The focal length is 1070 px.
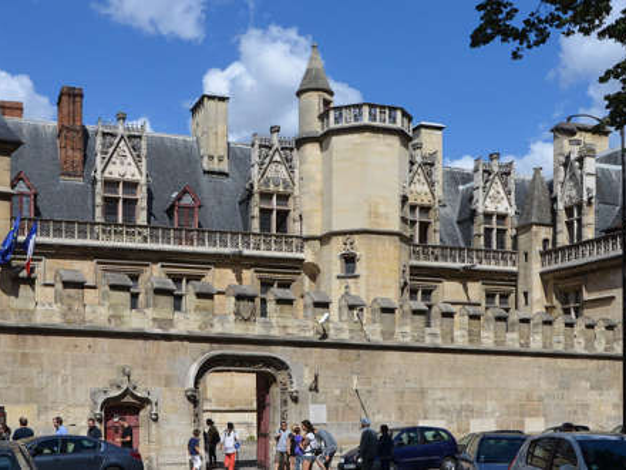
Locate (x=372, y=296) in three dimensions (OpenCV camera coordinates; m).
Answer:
(1.68, 1.76, 30.41)

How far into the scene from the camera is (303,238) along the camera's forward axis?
33.1 meters

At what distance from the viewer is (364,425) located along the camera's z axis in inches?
793

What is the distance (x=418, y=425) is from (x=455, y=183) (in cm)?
1626

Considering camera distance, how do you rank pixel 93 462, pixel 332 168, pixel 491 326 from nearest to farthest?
pixel 93 462 → pixel 491 326 → pixel 332 168

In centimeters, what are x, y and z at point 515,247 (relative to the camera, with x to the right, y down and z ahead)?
(708, 42, 3727)

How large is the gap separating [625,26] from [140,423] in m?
12.9

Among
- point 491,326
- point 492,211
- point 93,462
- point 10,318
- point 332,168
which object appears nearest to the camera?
point 93,462

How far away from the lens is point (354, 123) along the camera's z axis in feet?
102

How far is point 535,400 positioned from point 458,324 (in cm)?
291

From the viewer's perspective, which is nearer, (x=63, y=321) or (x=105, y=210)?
(x=63, y=321)

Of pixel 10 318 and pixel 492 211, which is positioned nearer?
pixel 10 318

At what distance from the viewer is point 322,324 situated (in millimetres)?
24282

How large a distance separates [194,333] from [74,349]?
8.47ft

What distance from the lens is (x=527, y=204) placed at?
3586 cm

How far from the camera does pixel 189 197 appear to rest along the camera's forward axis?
33.7 metres

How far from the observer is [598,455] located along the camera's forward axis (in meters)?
11.2

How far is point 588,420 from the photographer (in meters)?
28.2

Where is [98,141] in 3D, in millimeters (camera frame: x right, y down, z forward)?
(-6523, -2840, 32762)

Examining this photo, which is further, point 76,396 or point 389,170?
point 389,170

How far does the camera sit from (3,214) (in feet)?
68.9

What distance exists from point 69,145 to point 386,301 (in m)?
13.1

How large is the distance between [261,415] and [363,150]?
9690 mm
